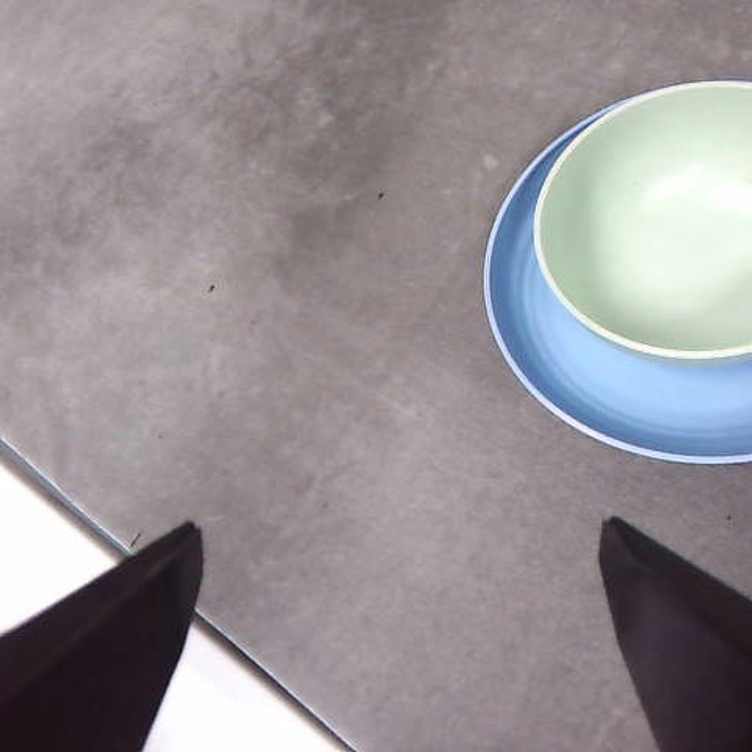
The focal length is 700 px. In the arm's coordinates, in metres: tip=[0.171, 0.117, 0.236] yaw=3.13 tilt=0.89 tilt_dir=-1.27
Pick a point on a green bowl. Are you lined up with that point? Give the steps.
Green bowl: pixel (710, 218)
Where the gripper would land if lowered vertically: (574, 655)
Gap right in the image ≈ 0.089 m
Gap up in the image ≈ 0.203 m
Image right, in the arm's axes = (cos(yaw), sin(yaw)) = (cos(3.13), sin(3.13)) = (-1.000, 0.012)
Image up, in the arm's axes = (-sin(yaw), cos(yaw)) = (-0.012, -1.000)
Move = gap right × image right + gap up × image up = 0.089 × (-1.000, 0.012) + 0.203 × (-0.012, -1.000) = (-0.091, -0.202) m
Goal = tip + move = (0.171, 0.117) + (-0.091, -0.202) = (0.080, -0.085) m
Length of the move = √((-0.091)² + (-0.202)²) = 0.222 m
Lined up (within 0.02 m)? 0.222 ≥ 0.02, so no
